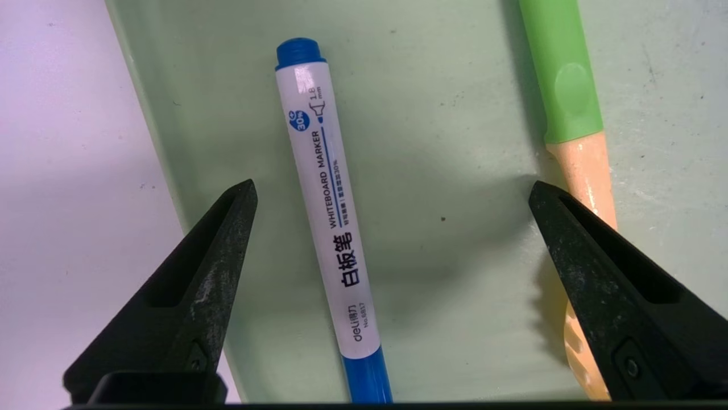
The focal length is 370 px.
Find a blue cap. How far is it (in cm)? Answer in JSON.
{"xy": [297, 52], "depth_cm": 10.5}
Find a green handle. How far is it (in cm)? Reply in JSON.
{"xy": [552, 20], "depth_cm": 9.9}
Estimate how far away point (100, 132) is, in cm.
13.0
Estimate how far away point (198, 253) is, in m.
0.09
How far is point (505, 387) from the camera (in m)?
0.15
